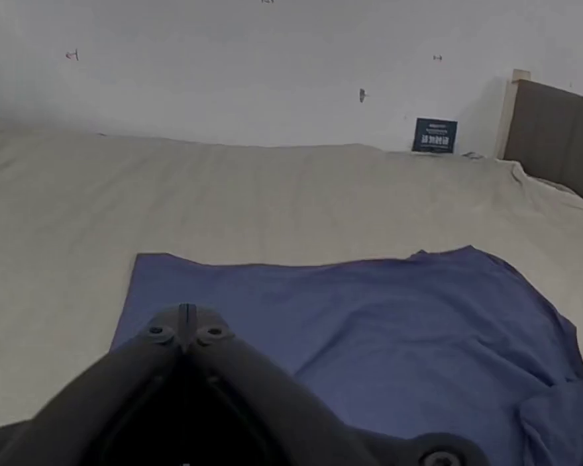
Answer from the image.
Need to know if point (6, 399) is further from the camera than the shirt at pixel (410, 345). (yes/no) no
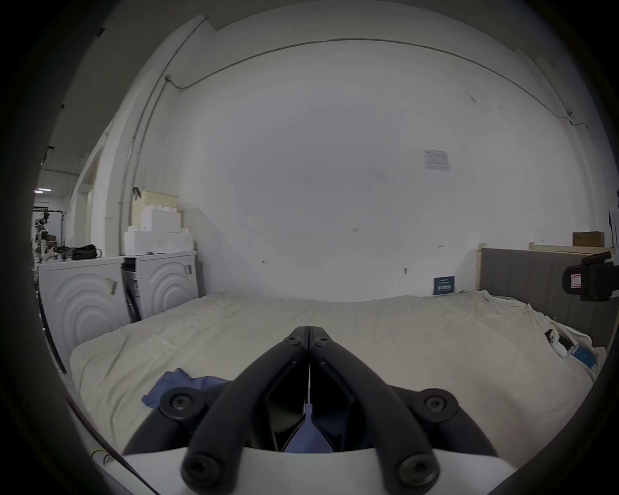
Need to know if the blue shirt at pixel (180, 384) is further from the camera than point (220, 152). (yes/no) no
